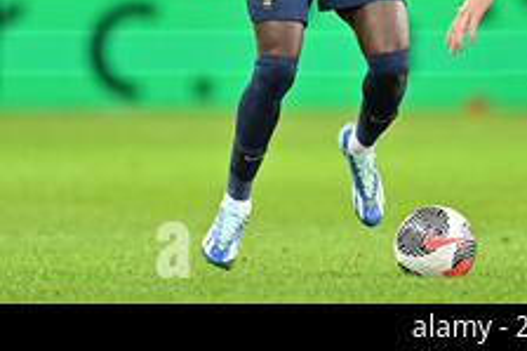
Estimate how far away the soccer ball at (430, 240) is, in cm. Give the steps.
Edges: (392, 244), (477, 245)
Physical span ≈ 31.4 cm
Span in the image = √((477 - 392)² + (245 - 244)²) = 85 px
Focal length ≈ 4930 px
Depth = focal length × physical span / span in the image = 4930 × 31.4 / 85 = 1821.2 cm
